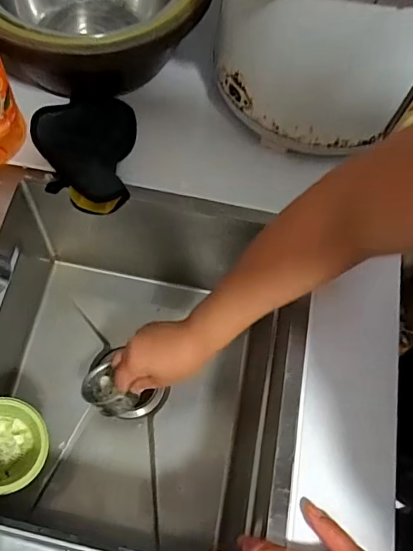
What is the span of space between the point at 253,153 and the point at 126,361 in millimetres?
330

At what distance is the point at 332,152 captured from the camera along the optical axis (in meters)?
0.60

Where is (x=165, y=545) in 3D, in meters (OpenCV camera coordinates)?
(-0.067, 0.435, 0.707)

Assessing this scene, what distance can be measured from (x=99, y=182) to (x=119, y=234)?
112 mm

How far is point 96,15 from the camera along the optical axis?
689mm

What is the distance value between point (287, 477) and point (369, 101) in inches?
16.09

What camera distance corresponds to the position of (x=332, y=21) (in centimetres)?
46.3

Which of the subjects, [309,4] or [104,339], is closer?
[309,4]

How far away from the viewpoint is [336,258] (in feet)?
1.39

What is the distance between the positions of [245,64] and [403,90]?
0.561 feet

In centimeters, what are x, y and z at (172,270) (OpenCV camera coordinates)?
(-5.6, -0.6, 71.0)

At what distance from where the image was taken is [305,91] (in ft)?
1.74

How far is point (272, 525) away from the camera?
1.426ft

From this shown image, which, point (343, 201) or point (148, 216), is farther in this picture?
point (148, 216)

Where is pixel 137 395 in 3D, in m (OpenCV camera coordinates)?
(-0.089, 0.152, 0.561)

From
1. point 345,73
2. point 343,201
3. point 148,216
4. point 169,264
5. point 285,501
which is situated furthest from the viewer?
point 169,264

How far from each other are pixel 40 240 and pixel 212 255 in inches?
10.92

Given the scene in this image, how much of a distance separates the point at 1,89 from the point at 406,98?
0.44 m

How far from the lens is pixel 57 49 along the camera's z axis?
19.86 inches

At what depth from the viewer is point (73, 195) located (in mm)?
562

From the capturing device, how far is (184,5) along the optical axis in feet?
1.76

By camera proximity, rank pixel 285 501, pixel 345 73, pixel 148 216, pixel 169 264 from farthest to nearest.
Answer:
pixel 169 264 → pixel 148 216 → pixel 345 73 → pixel 285 501

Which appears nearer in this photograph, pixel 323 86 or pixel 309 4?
pixel 309 4
